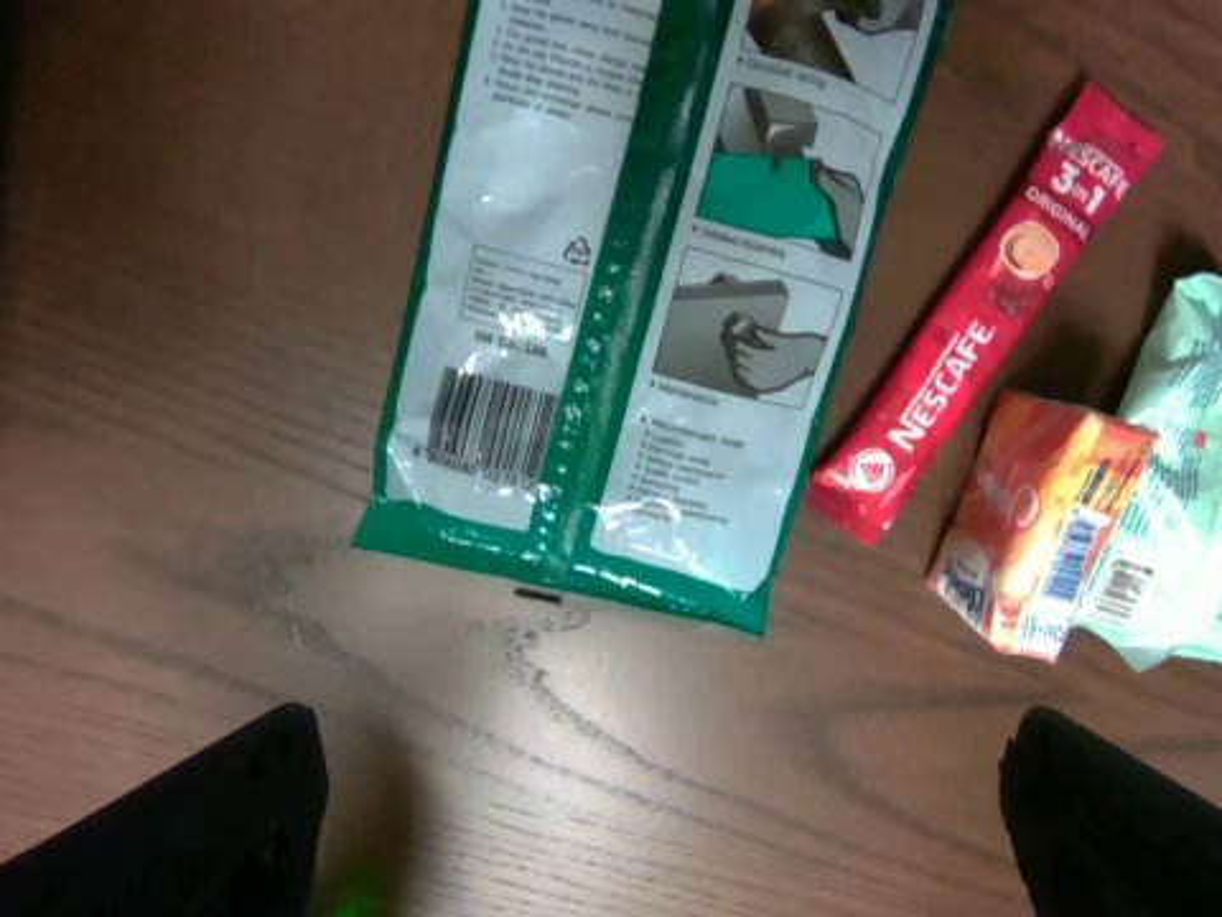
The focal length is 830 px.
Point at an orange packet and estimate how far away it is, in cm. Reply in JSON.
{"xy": [1062, 459], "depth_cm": 23.2}
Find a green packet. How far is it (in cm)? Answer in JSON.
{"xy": [678, 138], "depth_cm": 23.8}
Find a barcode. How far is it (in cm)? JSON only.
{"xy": [490, 411], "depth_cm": 25.5}
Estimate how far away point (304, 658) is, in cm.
28.6
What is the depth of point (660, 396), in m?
0.25
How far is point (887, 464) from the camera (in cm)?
27.1
